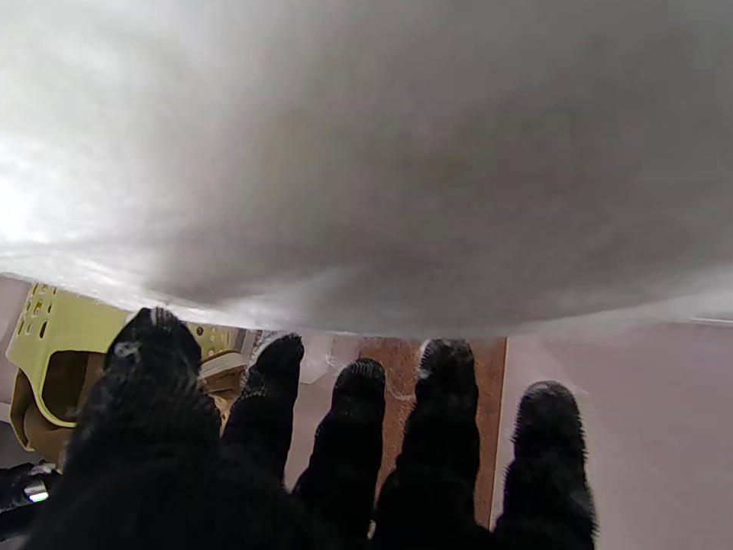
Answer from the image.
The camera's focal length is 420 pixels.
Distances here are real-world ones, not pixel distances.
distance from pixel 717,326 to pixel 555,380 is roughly 136 millimeters
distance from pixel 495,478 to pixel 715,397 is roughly 193 millimeters
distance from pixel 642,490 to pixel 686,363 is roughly 114 millimeters
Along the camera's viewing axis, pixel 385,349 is 483 millimeters out.
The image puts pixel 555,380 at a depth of 414 millimeters.
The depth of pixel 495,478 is 407 millimeters.
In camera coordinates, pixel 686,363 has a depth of 388 millimeters.
